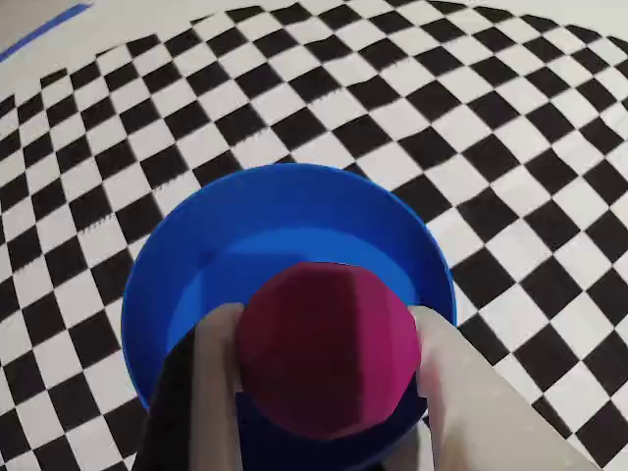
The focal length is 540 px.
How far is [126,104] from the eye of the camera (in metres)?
0.249

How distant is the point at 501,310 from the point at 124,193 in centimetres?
16.5

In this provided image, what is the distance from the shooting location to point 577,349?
0.179 meters

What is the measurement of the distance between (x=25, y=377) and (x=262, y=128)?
0.155m

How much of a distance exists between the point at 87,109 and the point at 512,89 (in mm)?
220

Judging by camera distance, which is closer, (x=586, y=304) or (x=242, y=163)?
(x=586, y=304)

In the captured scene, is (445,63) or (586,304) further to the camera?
(445,63)

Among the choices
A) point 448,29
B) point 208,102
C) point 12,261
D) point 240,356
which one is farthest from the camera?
point 448,29

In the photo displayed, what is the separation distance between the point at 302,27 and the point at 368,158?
0.319 ft

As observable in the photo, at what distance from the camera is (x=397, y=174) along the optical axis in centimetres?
21.9

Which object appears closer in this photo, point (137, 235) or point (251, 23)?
point (137, 235)

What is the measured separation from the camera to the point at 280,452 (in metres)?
0.160

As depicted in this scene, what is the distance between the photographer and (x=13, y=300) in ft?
0.628

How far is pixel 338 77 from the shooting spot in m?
0.249

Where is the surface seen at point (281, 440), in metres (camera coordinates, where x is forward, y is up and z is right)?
(0.163, -0.068, -0.024)

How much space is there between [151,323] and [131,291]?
0.020 m

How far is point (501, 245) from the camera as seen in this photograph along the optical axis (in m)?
0.202

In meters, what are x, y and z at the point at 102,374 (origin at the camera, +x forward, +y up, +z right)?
(0.178, -0.054, -0.095)

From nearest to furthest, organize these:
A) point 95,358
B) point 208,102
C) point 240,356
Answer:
point 240,356, point 95,358, point 208,102

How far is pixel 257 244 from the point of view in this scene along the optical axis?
0.668 feet

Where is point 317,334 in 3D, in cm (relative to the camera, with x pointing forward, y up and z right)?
(9.9, -1.9, -0.7)

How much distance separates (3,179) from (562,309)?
276 millimetres

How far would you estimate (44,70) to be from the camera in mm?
272
